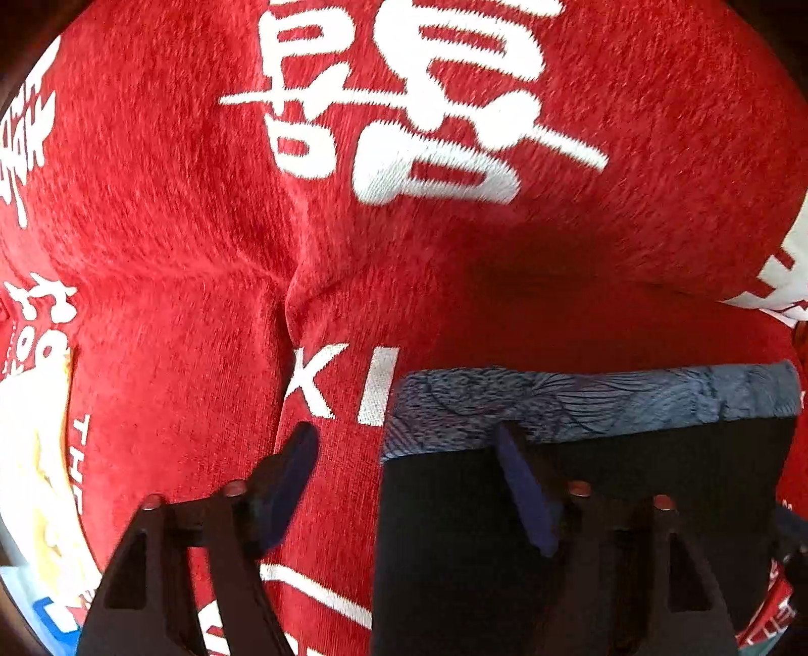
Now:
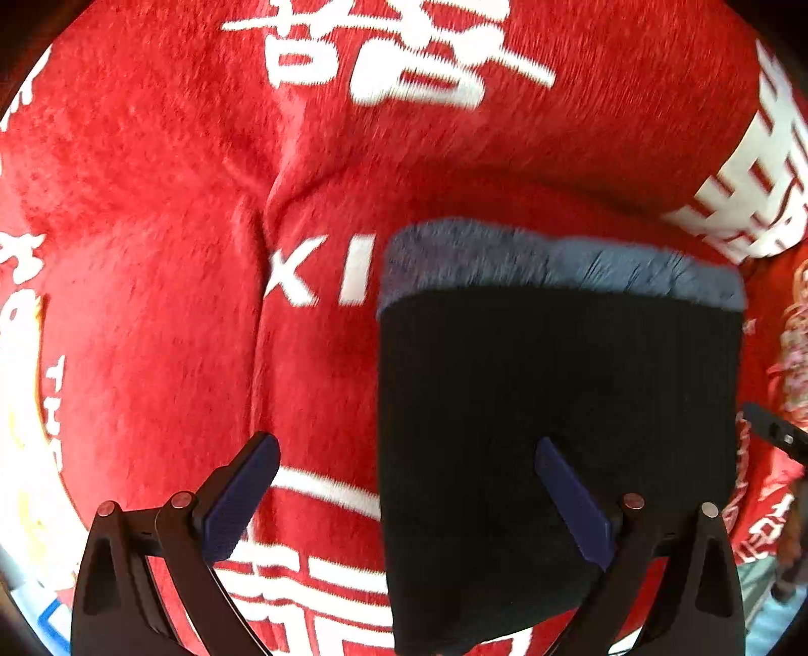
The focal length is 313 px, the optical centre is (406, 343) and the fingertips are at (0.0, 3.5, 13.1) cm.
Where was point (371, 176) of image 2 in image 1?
[398, 275]
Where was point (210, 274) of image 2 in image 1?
[229, 369]
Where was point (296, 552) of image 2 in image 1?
[296, 640]
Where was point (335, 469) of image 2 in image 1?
[339, 585]
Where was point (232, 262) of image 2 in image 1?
[251, 359]
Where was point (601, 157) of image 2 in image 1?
[660, 253]
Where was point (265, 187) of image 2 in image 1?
[284, 281]
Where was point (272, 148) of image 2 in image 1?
[288, 240]
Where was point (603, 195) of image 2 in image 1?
[661, 288]
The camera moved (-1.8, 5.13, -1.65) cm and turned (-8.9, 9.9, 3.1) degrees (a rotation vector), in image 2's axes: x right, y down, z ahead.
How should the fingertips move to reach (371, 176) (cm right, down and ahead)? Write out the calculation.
Match in image 1: (398, 275)
Lens distortion: too large to triangulate
Depth ≈ 21.6 cm
Right of the camera ≈ -2.7 cm
Down from the camera ≈ -12.9 cm
Offset = (right, down, depth) - fingertips = (-2.7, -12.9, 21.6) - (0.0, 3.5, 13.1) = (-2.7, -16.4, 8.5) cm
Between the fingers? no
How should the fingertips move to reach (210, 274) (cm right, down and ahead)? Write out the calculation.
Match in image 1: (229, 369)
Lens distortion: too large to triangulate
Depth ≈ 20.5 cm
Right of the camera ≈ -15.3 cm
Down from the camera ≈ -5.4 cm
Offset = (right, down, depth) - fingertips = (-15.3, -5.4, 20.5) - (0.0, 3.5, 13.1) = (-15.3, -8.9, 7.4) cm
Between the fingers? no
